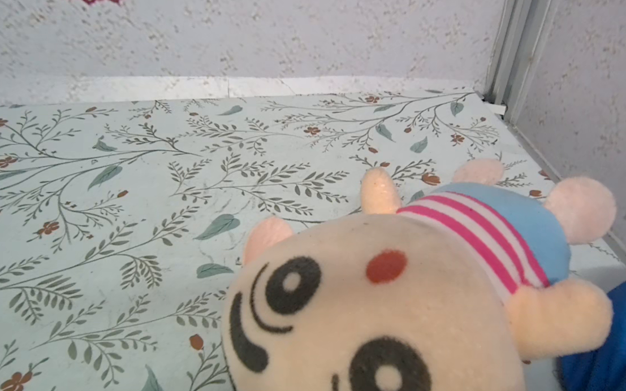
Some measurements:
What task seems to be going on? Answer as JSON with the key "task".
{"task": "handling or approaching a plush toy"}
Which is the more faraway one, the plush toy at 341,347 or the spot at pixel 508,174?
The spot at pixel 508,174.
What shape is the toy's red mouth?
The toy's red mouth is a rounded oval.
Which is farther away in this picture, the spot at pixel 256,141 or the spot at pixel 380,267?
The spot at pixel 256,141.
Is the spot at pixel 12,205 less than 20 cm from the camera? Return a boolean.
False
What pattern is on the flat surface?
leafy branches with small reddish-brown flowers
